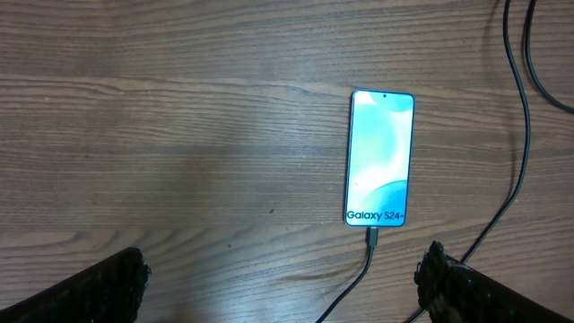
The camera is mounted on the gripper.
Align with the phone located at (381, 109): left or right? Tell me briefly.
Right.
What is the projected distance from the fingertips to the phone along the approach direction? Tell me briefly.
Around 25.6 cm to go.
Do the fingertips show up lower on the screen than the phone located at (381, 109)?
Yes.
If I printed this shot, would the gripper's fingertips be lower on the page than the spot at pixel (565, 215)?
Yes.
